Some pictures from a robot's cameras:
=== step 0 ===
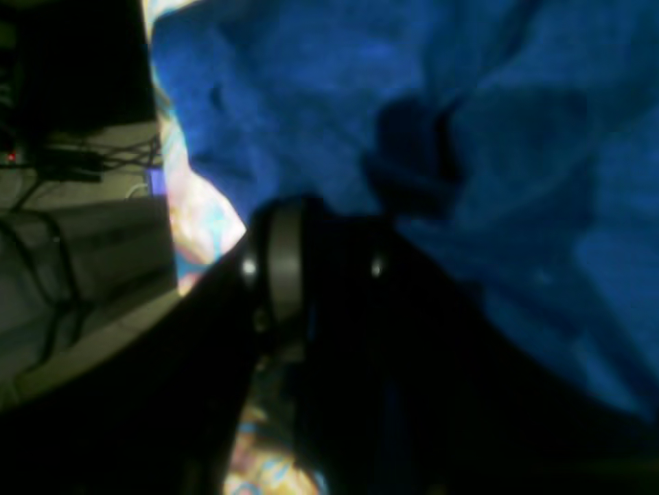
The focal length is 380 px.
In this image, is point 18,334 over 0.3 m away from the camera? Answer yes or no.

No

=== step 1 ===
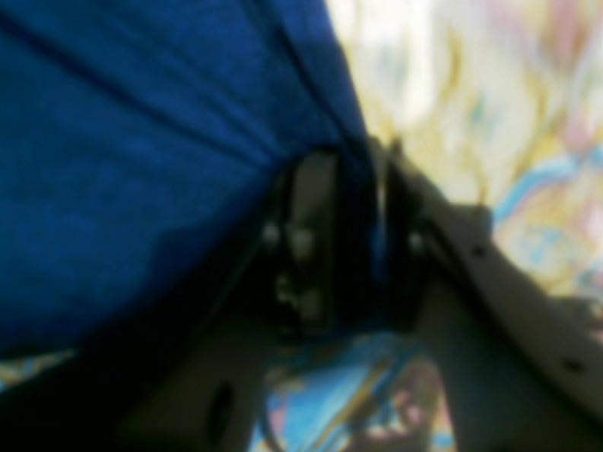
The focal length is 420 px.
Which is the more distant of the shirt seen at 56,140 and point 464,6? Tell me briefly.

The shirt seen at 56,140 is more distant.

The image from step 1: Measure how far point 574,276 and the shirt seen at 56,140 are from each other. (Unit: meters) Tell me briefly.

Approximately 0.153 m.

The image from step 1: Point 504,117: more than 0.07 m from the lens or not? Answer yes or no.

Yes

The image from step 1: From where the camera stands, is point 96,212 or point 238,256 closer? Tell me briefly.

That would be point 238,256.

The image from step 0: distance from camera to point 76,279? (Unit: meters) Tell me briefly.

Approximately 0.174 m.

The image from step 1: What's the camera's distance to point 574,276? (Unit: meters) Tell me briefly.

0.122 m from the camera.

